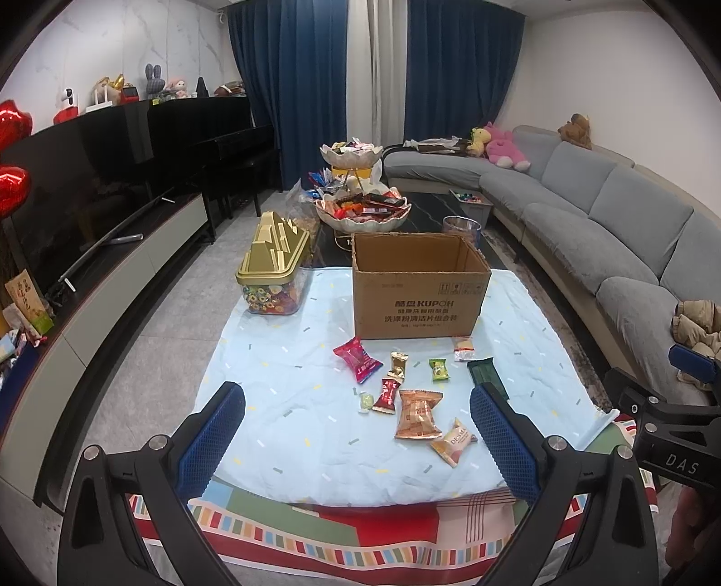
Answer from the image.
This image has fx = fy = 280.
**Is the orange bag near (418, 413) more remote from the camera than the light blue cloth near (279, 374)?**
No.

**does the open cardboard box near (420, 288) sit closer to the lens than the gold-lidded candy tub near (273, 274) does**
Yes.

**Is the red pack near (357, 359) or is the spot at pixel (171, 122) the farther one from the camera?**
I'd go with the spot at pixel (171, 122).

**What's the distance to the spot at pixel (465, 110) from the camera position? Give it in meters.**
Close to 2.292 meters.

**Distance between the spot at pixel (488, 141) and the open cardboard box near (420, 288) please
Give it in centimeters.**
~261.2 centimeters

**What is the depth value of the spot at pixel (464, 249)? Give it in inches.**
It's 21.3 inches away.

